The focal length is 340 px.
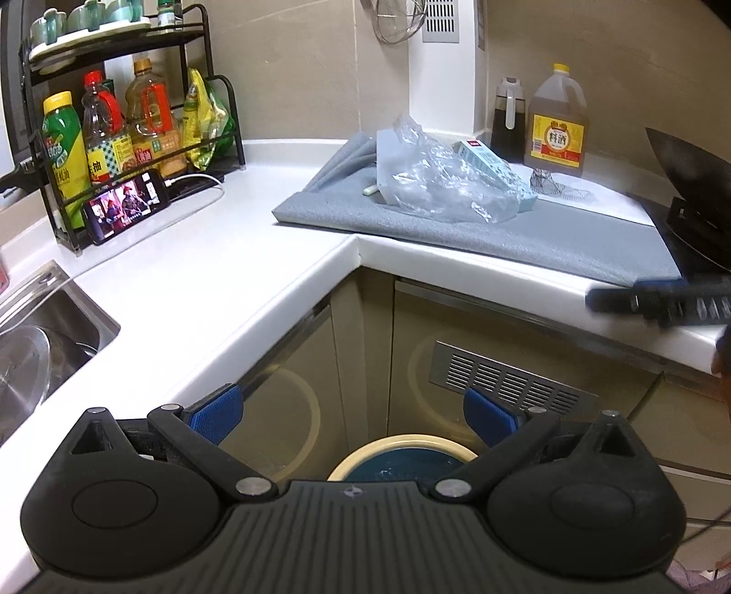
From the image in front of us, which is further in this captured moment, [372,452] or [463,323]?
[372,452]

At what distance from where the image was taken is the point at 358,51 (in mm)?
451

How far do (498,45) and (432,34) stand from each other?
0.613ft

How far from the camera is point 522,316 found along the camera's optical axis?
337 mm

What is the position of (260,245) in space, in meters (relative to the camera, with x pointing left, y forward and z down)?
(0.108, 0.371, -0.067)

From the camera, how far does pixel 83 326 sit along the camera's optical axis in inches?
11.02

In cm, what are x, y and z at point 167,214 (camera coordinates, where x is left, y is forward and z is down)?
(31.3, 49.2, -15.0)

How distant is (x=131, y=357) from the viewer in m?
0.234

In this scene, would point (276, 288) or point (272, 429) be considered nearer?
point (276, 288)

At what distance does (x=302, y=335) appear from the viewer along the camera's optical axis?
347mm

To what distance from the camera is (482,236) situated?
12.62 inches

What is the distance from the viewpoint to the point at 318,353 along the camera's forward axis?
0.389 meters

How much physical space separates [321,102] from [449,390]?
52.6 cm

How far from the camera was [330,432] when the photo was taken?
489mm

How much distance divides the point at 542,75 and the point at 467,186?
542 millimetres

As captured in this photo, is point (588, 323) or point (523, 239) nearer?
point (588, 323)

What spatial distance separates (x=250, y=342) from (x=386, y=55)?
577mm
